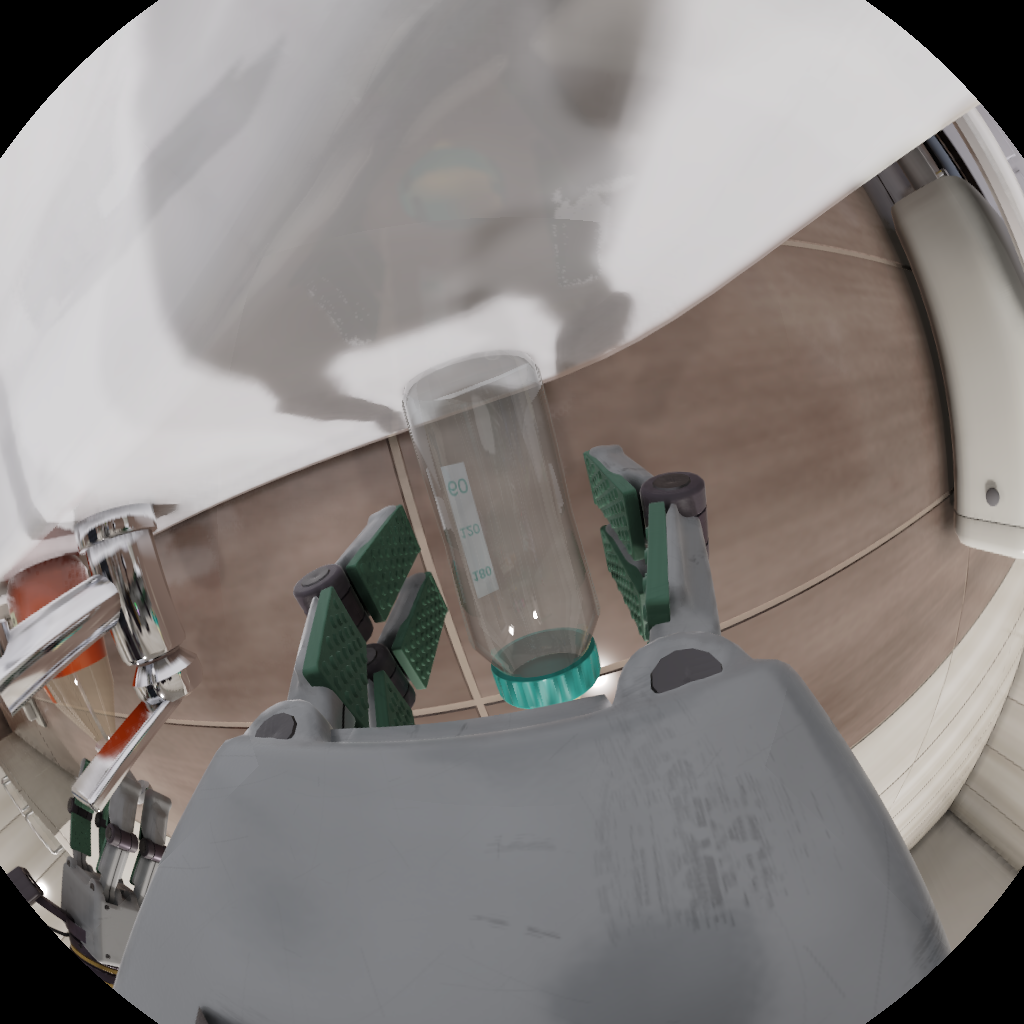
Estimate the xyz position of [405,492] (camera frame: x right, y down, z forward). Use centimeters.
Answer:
(-5.7, -1.0, 19.4)

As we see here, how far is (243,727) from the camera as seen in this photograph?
8.35 inches

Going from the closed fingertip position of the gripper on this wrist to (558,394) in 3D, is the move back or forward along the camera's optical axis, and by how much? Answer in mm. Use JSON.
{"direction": "forward", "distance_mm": 61}

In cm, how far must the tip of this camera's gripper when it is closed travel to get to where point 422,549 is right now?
8.4

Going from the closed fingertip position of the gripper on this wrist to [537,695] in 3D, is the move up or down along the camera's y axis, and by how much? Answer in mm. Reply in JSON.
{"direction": "down", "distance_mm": 52}

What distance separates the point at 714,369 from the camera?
0.188 meters

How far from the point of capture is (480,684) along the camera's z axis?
0.679 ft

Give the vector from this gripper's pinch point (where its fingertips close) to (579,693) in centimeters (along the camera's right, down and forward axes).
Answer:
(2.6, 5.3, 0.1)

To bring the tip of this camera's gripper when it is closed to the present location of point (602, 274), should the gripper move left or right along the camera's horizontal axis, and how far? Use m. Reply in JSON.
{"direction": "right", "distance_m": 0.022}

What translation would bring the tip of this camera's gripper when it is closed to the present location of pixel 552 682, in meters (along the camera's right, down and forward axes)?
(0.016, 0.046, -0.003)

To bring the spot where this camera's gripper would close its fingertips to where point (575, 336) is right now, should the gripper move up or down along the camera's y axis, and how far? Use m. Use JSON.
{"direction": "up", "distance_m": 0.075}

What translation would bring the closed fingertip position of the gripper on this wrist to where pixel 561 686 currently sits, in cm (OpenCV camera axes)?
(1.9, 4.8, -0.2)

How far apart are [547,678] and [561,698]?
1.1 cm

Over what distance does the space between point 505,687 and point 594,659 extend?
0.036m

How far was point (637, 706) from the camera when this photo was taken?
0.032 meters

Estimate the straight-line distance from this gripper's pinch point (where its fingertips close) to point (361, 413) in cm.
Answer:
8.4

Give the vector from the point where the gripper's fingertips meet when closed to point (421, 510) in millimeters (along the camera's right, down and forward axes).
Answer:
(-47, -16, 66)

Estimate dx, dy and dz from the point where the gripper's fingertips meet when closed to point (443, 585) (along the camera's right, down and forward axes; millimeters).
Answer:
(-36, 25, 71)

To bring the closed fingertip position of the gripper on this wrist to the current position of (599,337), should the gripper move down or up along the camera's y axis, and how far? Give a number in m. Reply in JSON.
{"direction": "up", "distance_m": 0.074}
